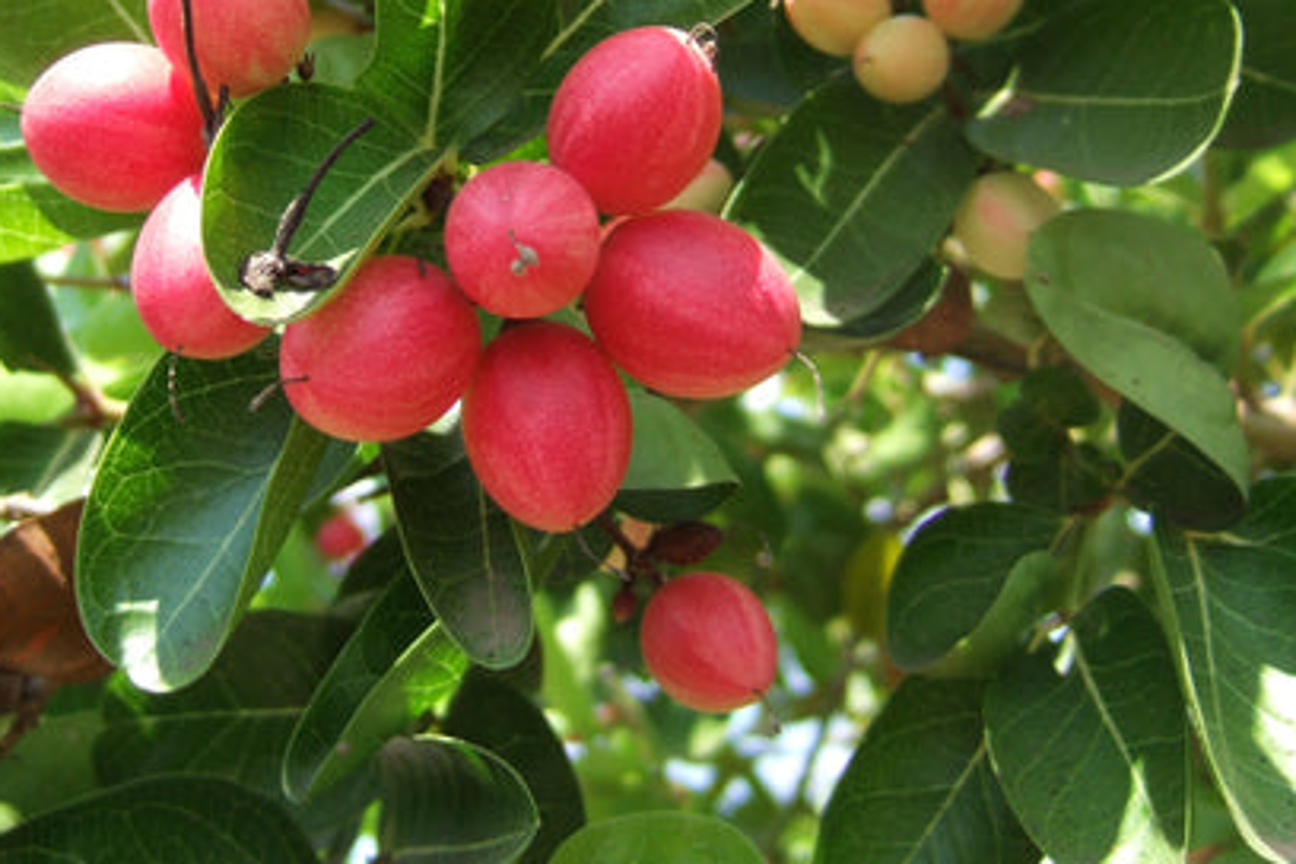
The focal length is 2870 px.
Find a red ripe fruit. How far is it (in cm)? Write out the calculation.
Location: (547, 427)
Opposite edges: (532, 322), (567, 528)
Apparent size = √((567 − 532)² + (528 − 322)²) = 209 px
True size ≈ 1.9 cm
Distance from the camera = focal length × true size ÷ apparent size = 2870 × 1.9 ÷ 209 = 26.1 cm
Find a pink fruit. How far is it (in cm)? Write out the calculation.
Location: (690, 306)
Opposite edges: (595, 265), (795, 347)
Apparent size = √((795 − 595)² + (347 − 265)²) = 216 px
True size ≈ 2.0 cm
Distance from the camera = focal length × true size ÷ apparent size = 2870 × 2.0 ÷ 216 = 26.6 cm
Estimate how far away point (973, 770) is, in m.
0.319
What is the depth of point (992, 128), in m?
0.337
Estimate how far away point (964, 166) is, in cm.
33.7
